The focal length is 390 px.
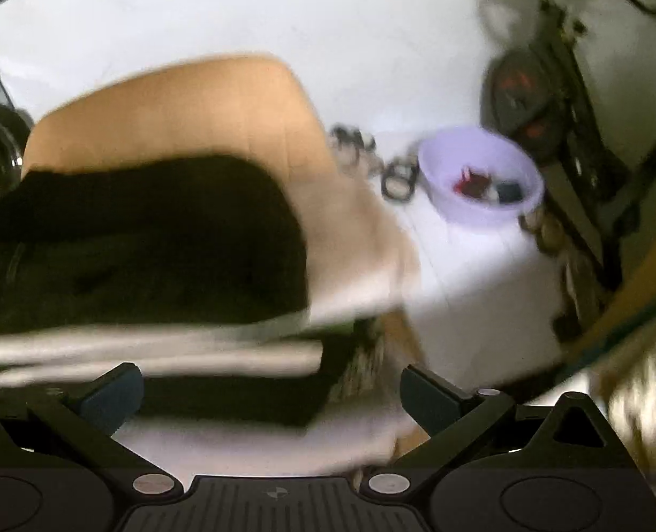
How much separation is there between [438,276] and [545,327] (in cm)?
39.9

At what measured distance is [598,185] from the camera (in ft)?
3.65

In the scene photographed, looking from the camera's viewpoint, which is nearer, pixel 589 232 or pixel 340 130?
pixel 589 232

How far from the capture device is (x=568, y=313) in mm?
1149

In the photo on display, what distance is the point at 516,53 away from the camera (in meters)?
1.31

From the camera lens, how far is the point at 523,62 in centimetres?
127.6

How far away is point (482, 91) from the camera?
163.0cm

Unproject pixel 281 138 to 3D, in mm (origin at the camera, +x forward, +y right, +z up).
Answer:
(456, -53, 152)

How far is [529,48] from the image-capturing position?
1238 mm

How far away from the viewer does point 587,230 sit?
4.005 feet

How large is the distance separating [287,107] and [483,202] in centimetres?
115.5

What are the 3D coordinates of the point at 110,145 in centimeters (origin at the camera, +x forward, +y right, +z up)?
(41.8, -26.1, 15.1)

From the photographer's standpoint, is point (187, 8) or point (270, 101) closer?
point (270, 101)

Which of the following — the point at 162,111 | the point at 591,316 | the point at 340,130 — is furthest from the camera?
the point at 340,130

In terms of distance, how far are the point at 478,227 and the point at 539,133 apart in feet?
1.50

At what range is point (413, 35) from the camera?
1.42m

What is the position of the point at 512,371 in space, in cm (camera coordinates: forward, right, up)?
(105.0, 54.8, -30.2)

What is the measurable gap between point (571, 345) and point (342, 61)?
134.9cm

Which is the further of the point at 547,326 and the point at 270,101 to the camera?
the point at 547,326

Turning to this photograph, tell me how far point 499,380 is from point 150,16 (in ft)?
5.57

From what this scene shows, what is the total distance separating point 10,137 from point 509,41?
6.860 feet

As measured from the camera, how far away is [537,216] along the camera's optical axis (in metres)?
1.32

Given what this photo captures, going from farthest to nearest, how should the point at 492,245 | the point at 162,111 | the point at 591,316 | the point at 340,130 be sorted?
the point at 340,130 > the point at 492,245 > the point at 591,316 > the point at 162,111
